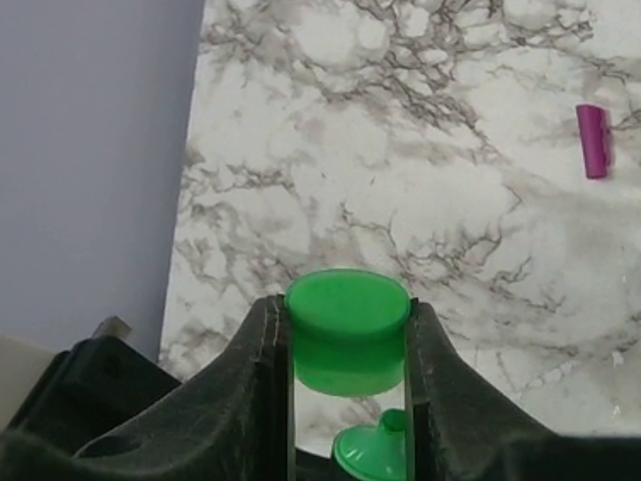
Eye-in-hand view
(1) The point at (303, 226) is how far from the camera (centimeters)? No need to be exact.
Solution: 56 centimeters
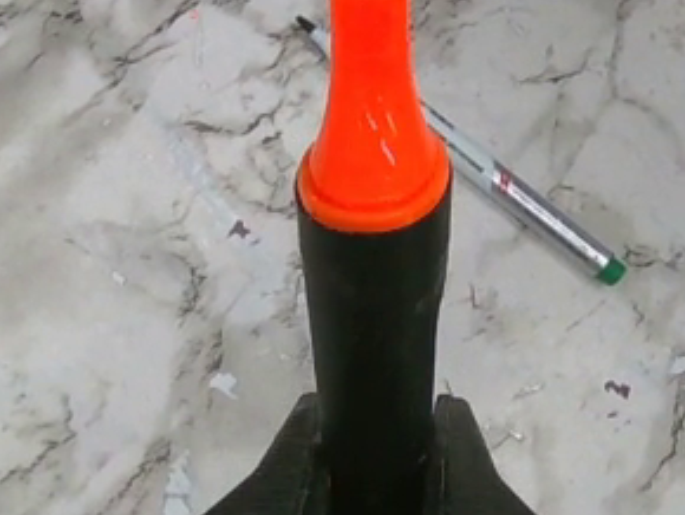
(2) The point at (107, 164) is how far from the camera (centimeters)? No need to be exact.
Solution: 29 centimeters
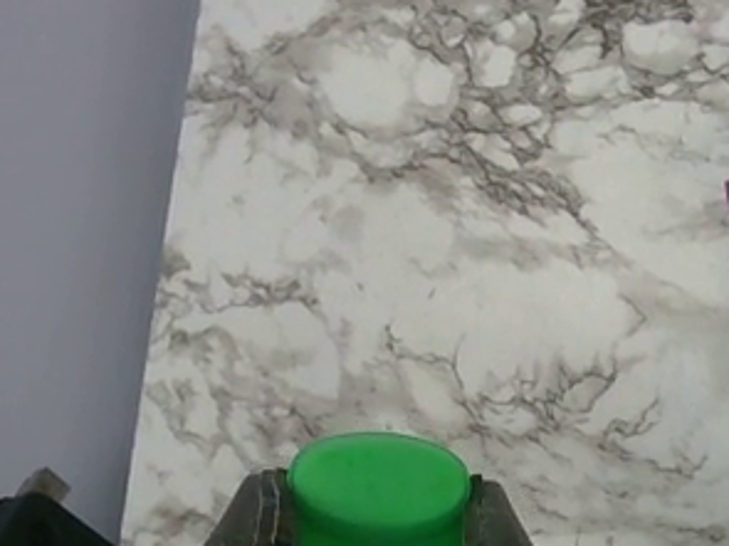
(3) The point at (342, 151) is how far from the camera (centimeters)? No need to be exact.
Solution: 57 centimeters
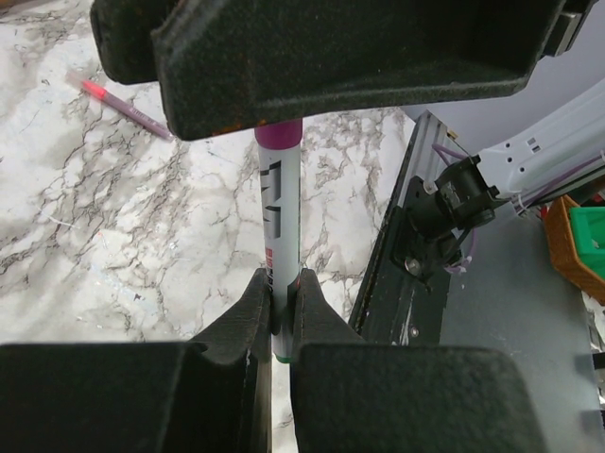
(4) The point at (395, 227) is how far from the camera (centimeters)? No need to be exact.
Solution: 56 centimeters
